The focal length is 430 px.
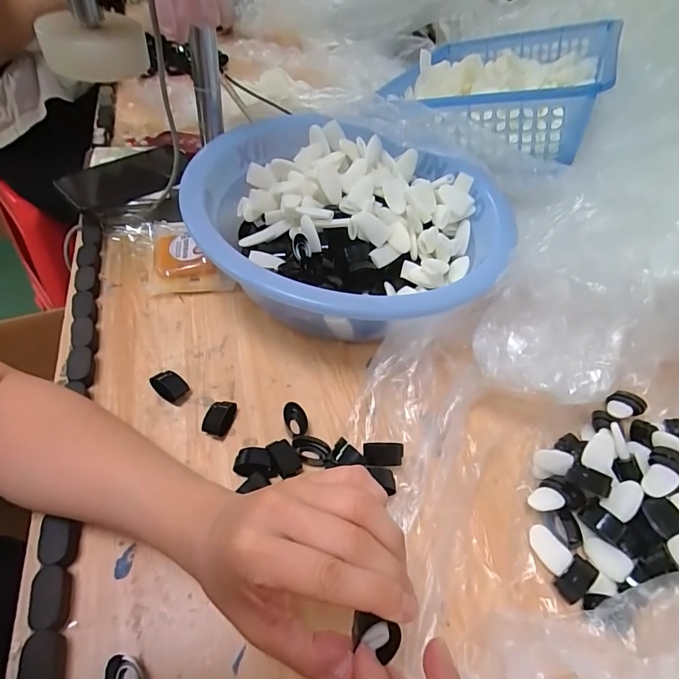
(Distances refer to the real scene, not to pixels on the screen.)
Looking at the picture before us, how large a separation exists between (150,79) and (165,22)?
21.27 inches

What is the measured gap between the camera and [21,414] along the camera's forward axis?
0.288m

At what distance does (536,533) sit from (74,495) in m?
0.342

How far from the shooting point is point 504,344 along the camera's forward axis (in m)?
0.408

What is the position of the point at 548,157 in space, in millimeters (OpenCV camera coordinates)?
(260, -227, 530)

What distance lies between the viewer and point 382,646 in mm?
186

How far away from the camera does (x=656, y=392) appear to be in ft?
1.468

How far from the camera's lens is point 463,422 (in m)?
0.395

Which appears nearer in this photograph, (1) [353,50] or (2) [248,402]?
(2) [248,402]

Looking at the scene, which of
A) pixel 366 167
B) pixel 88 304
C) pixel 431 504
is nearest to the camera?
pixel 431 504

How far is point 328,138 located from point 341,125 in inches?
0.92

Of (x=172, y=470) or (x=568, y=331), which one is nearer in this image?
(x=172, y=470)

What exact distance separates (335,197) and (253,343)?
0.215 m

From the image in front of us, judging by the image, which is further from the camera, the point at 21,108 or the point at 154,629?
the point at 21,108

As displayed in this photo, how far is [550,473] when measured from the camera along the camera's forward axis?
1.236ft

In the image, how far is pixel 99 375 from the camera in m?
0.409

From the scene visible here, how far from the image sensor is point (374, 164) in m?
0.539

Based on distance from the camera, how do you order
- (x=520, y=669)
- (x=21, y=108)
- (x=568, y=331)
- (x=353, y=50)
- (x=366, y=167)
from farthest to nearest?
(x=353, y=50) → (x=21, y=108) → (x=366, y=167) → (x=568, y=331) → (x=520, y=669)

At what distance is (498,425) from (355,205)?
0.978 feet

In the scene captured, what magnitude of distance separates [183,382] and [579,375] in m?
0.348

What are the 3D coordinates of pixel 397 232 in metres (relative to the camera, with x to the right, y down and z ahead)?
(0.068, -0.125, 0.499)

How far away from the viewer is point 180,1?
1.302ft

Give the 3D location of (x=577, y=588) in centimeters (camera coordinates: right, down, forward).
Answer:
(17.8, 18.6, 31.9)
